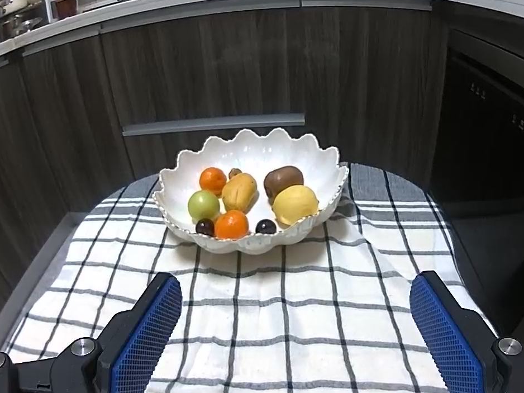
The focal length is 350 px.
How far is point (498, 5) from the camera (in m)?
0.50
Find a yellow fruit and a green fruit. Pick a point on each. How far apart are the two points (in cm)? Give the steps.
Yellow fruit: pixel (297, 201), depth ≈ 45.6 cm
Green fruit: pixel (204, 203), depth ≈ 47.2 cm
Offset across the image ≈ 13.0 cm
Depth offset = 47.2 - 45.6 = 1.6 cm
Distance = √(offset across the image² + depth offset²) = √(13.0² + 1.6²) = 13.1 cm
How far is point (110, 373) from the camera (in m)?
0.06
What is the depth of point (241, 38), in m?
0.86
